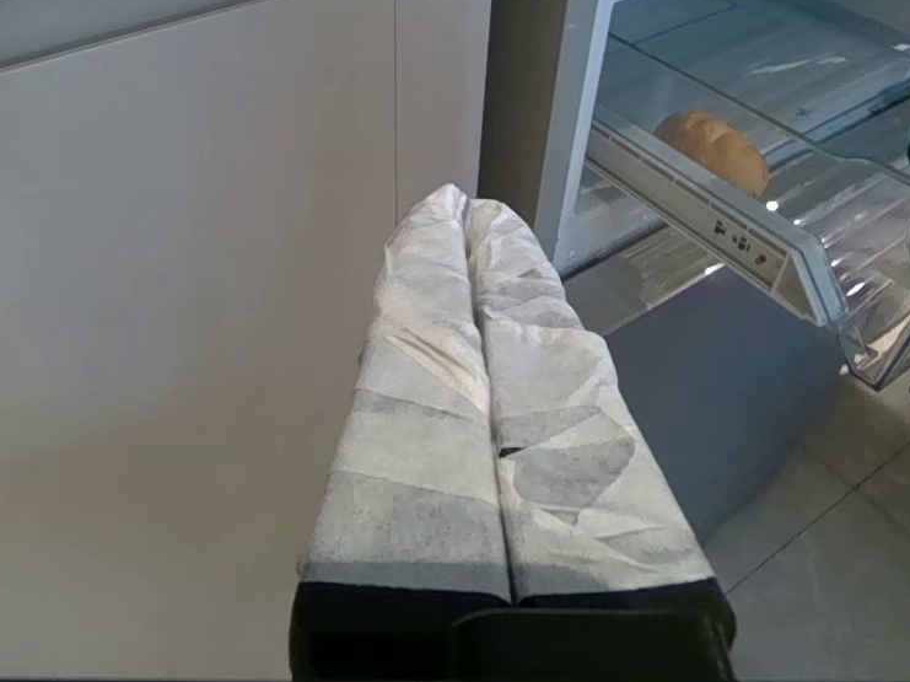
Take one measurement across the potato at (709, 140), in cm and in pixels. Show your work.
Physical span: about 8.3 cm
Edges: (672, 116), (768, 178)
Span in the image = sqrt((768 - 672)^2 + (178 - 116)^2) = 114 px
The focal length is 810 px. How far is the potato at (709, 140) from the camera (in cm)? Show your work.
Distance = focal length * physical span / span in the image = 810 * 8.3 / 114 = 59.0 cm
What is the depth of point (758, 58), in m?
0.81
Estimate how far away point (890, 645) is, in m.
1.24
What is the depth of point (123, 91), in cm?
37.7
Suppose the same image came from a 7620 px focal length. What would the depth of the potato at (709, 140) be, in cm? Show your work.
Distance = focal length * physical span / span in the image = 7620 * 8.3 / 114 = 554.8 cm
